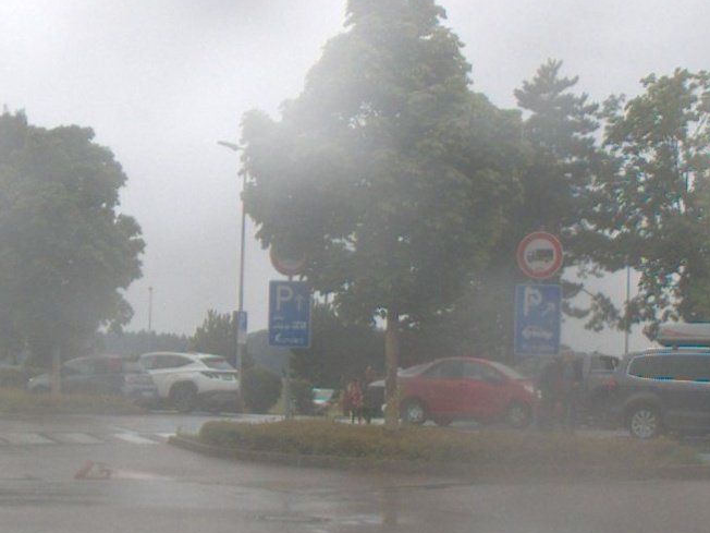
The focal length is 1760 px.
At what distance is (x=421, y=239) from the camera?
24.1 metres

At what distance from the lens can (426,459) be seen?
74.0ft

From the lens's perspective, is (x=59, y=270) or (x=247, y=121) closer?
(x=247, y=121)

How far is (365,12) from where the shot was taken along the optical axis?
977 inches

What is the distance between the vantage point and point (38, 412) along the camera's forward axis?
41110 mm

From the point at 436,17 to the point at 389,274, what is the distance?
3.78 metres

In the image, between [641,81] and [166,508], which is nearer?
[166,508]

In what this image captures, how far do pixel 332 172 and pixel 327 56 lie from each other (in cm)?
271

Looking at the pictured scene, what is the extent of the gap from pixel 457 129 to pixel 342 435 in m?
4.11

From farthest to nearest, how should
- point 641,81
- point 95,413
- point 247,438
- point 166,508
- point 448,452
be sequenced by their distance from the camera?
point 641,81 > point 95,413 > point 247,438 > point 448,452 > point 166,508

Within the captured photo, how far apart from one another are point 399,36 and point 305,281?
11.5 feet

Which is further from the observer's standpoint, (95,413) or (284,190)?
(95,413)

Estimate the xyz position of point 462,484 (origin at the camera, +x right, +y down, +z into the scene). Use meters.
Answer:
(1.33, 2.61, 22.33)

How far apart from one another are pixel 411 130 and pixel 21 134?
104 feet

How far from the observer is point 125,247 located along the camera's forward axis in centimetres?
4419

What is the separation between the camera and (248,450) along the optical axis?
23.9 meters

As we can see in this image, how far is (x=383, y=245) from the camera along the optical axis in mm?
25694

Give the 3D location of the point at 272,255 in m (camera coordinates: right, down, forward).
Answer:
(-1.15, -0.15, 24.68)

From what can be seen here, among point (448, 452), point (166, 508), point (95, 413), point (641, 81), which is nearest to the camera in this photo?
point (166, 508)

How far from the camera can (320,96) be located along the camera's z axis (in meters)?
25.6

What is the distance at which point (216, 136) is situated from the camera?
81.1 ft

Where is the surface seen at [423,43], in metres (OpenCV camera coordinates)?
(0.92, -2.93, 24.61)

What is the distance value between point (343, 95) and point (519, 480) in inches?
217
